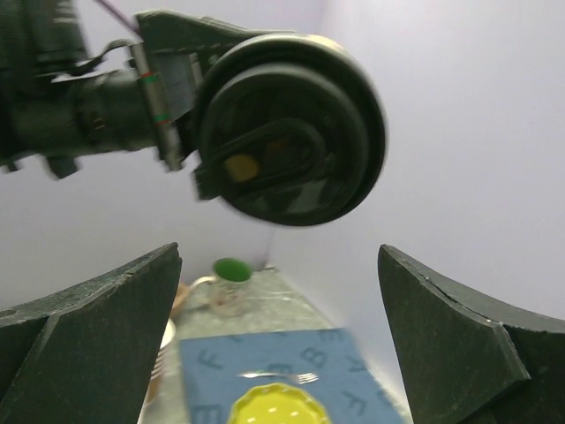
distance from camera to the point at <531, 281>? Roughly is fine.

55 centimetres

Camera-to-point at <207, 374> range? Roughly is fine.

70 centimetres

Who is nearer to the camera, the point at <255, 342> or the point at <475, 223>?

The point at <475, 223>

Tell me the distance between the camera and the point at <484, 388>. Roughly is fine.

7 centimetres

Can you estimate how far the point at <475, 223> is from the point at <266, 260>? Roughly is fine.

69 centimetres

